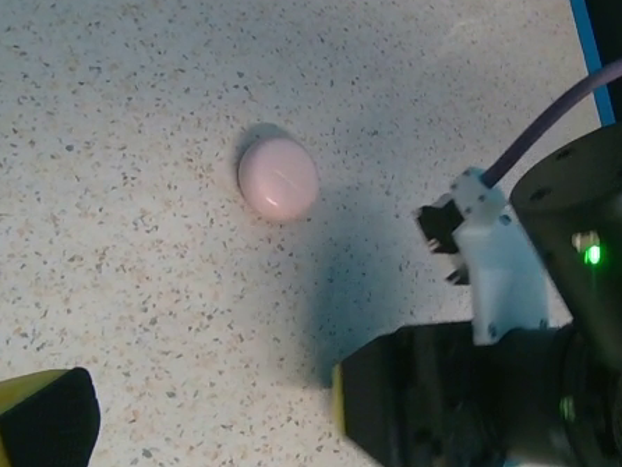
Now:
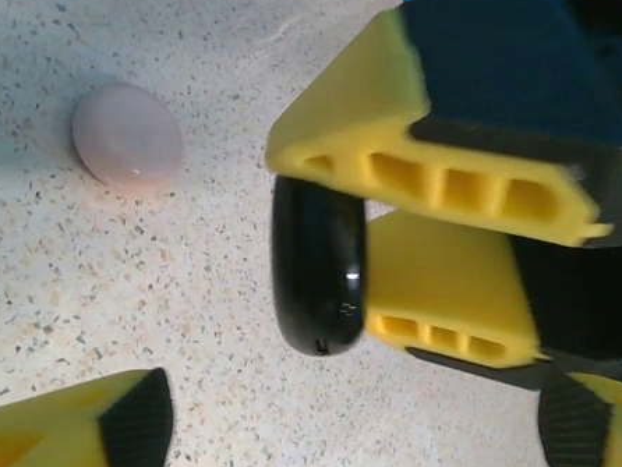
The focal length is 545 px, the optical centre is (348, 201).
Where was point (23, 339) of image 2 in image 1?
[193, 322]
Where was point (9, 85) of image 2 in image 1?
[200, 140]
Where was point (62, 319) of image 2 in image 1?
[219, 311]
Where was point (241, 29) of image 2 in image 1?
[388, 70]
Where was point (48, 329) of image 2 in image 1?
[210, 317]
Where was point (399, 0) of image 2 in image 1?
[568, 12]
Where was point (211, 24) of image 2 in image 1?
[360, 69]
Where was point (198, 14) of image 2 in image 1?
[350, 62]
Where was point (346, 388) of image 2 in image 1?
hidden
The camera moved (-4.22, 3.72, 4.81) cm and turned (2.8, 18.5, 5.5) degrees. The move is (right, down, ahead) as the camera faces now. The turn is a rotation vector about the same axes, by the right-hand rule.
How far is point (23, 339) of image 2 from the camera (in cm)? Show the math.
Match in image 1: (193, 322)
Lens distortion: small
Corrected for the turn = (193, 322) rotated by (-2.8, -18.5, -5.5) degrees = (-11, 399)
Shift in y = 399 − 339 = 60 px
Pixels from centre = 399 − 201 = 198 px
Depth = (focal length × move down − pixels from centre × move ahead) / shift = (545 × 3.72 − 198 × 4.81) / 60 = (2027.4 − 952.38) / 60 = 1075.02 / 60 = 17.9 cm
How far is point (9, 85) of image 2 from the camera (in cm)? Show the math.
Match in image 1: (200, 140)
Lens distortion: small
Corrected for the turn = (200, 140) rotated by (-2.8, -18.5, -5.5) degrees = (-19, 186)
Shift in y = 186 − 85 = 101 px
Pixels from centre = 186 − 201 = -15 px
Depth = (focal length × move down − pixels from centre × move ahead) / shift = (545 × 3.72 − (-15) × 4.81) / 101 = (2027.4 − (-72.15)) / 101 = 2099.55 / 101 = 20.8 cm
